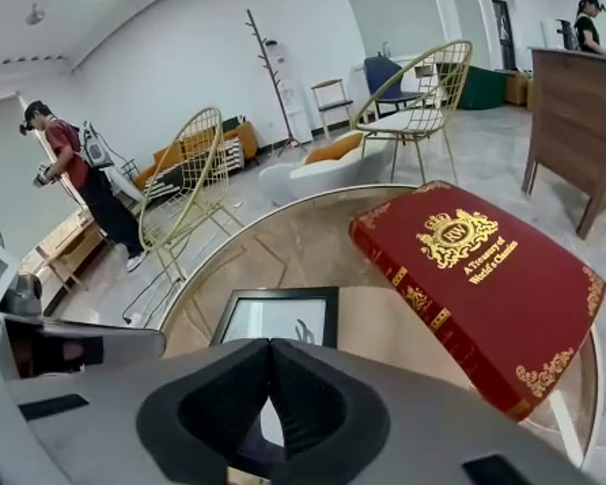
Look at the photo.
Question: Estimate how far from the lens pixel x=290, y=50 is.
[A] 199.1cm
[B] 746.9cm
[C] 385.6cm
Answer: A

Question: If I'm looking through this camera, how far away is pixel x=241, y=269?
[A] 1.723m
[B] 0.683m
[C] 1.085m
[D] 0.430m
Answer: D

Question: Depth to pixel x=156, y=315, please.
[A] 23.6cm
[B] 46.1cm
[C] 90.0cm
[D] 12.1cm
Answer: C

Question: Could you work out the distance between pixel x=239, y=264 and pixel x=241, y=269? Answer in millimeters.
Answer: 12mm

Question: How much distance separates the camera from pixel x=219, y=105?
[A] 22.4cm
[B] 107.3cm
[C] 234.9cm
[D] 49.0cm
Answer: C

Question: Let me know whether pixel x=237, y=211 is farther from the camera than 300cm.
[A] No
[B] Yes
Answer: A

